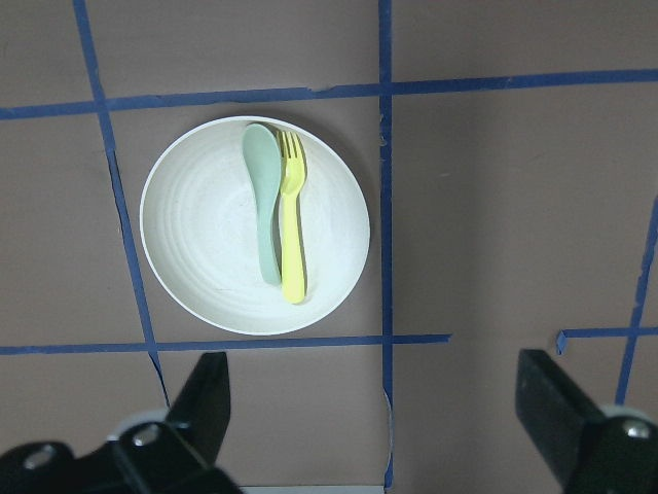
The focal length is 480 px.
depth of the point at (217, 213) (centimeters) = 43.7
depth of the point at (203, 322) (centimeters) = 47.8
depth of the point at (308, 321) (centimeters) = 44.5
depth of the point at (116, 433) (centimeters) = 52.8
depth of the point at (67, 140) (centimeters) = 41.6
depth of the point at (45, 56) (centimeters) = 39.2
